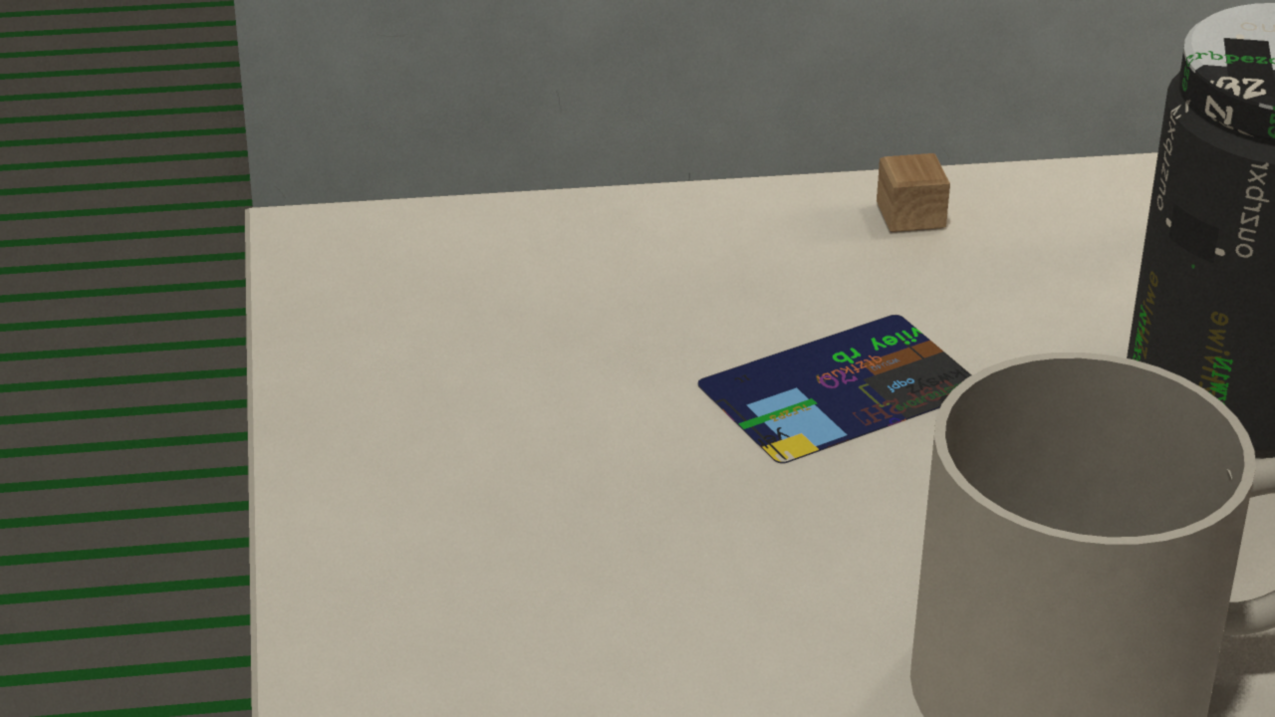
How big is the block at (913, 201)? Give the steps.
Actual size ≈ 2.8 cm
Opposite edges: (910, 154), (916, 229)
Apparent size = sqrt((916 - 910)^2 + (229 - 154)^2) = 75 px
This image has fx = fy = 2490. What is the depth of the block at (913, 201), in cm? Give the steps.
Depth = focal length * actual size / apparent size = 2490 * 2.8 / 75 = 93.0 cm
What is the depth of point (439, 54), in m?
1.323
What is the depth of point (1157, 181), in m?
0.807
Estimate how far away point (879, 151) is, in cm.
139.6
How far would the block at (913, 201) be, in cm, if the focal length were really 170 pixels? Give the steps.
Depth = focal length * actual size / apparent size = 170 * 2.8 / 75 = 6.3 cm
